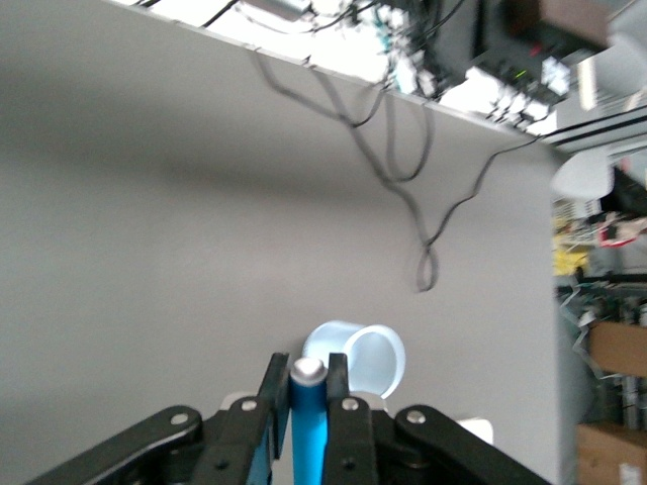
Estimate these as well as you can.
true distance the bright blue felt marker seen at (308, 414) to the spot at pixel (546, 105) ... 90.4 cm.
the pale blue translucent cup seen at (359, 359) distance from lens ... 54.7 cm.
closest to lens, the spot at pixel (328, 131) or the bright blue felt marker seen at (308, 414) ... The bright blue felt marker seen at (308, 414).
